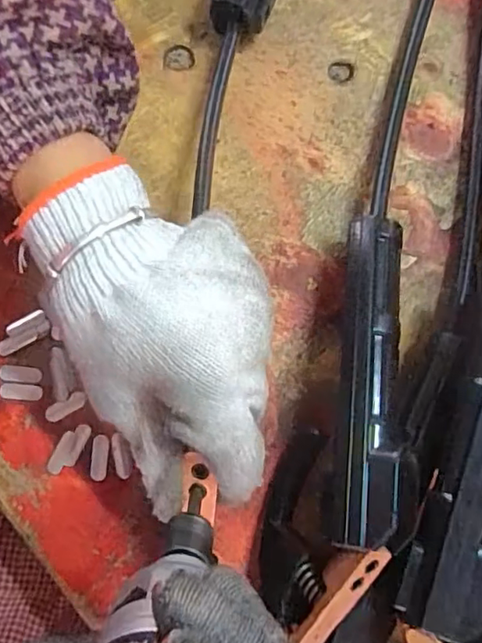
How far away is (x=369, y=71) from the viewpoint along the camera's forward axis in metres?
0.33

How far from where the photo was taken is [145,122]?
1.054 feet

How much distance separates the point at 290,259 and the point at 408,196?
0.08 meters

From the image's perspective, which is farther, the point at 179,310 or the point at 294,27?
the point at 294,27

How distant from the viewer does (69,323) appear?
21.2 cm

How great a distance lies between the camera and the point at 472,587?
0.24 metres

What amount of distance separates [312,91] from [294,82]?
1.2 cm

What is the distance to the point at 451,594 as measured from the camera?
23.6cm

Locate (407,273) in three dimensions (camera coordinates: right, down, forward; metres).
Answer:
(0.089, -0.027, 0.316)

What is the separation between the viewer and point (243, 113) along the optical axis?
1.062 ft

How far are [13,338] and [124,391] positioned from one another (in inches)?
4.39

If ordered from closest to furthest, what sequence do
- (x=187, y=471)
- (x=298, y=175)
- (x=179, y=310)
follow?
(x=179, y=310) < (x=187, y=471) < (x=298, y=175)

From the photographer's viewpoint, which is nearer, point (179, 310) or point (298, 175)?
point (179, 310)

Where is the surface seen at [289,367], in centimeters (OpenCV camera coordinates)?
(2.4, 2.3, 30.4)

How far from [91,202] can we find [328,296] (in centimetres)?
14.5

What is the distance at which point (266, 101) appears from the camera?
0.33 m

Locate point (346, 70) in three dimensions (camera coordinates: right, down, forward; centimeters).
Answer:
(6.0, -14.8, 33.1)

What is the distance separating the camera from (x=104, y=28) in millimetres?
226

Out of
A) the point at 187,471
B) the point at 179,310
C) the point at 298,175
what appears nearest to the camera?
the point at 179,310

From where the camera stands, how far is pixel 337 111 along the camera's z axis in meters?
0.33

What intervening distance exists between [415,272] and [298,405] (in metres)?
0.10

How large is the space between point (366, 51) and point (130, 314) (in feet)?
0.77
